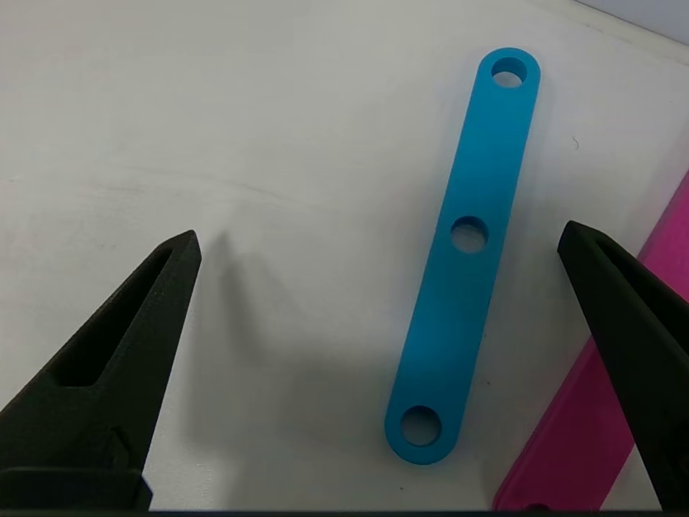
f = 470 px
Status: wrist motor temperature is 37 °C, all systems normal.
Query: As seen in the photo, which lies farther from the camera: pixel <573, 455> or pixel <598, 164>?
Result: Of pixel <573, 455> and pixel <598, 164>, the one sitting further away is pixel <598, 164>.
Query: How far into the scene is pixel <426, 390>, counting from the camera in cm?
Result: The z-distance from the camera to pixel <426, 390> is 11.3 cm.
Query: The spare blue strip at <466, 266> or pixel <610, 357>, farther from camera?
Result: Of the spare blue strip at <466, 266> and pixel <610, 357>, the one sitting further away is the spare blue strip at <466, 266>.
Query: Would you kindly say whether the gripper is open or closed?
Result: It is open.
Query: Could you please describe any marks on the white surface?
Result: It has some faint scuffs and smudges, along with a few tiny specks.
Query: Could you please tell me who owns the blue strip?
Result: I'm sorry, but I can't tell who owns it from the photo.
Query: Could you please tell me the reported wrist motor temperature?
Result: 37 °C
